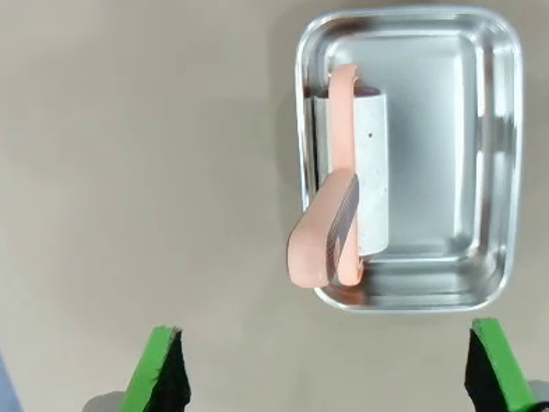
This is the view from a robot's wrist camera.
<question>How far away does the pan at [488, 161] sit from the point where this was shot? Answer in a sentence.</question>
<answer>It's 0.316m away.</answer>
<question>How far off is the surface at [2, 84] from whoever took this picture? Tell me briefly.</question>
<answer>Looks like 0.380m.</answer>
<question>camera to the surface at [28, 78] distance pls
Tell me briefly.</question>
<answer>Around 0.374m.</answer>
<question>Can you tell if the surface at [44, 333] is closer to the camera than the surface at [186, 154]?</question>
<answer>no</answer>
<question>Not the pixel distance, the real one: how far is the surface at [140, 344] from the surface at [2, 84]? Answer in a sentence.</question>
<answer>It comes to 0.254m.</answer>
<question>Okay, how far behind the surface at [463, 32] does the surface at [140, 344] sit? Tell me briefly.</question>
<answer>0.131m, approximately.</answer>
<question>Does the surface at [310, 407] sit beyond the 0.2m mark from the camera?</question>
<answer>yes</answer>
